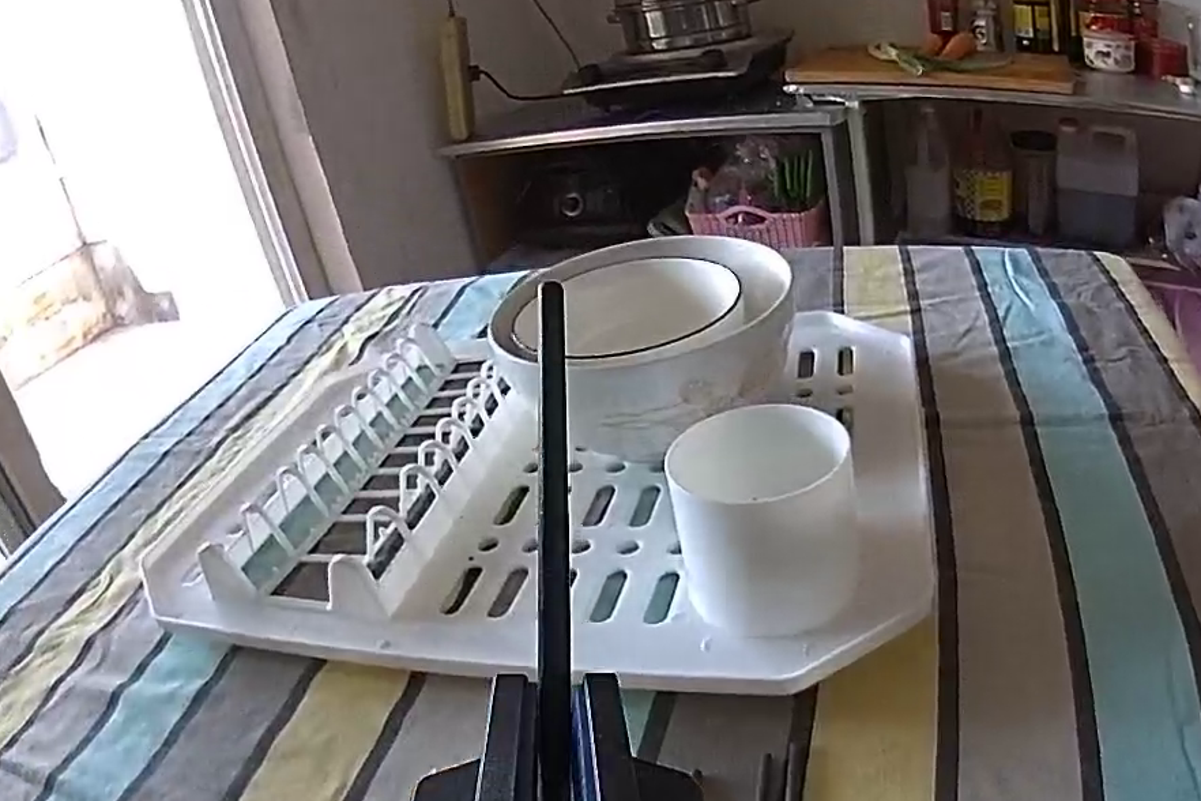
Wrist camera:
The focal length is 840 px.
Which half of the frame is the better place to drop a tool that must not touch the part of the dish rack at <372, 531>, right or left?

Right

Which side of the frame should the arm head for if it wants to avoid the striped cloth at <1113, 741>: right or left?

Left

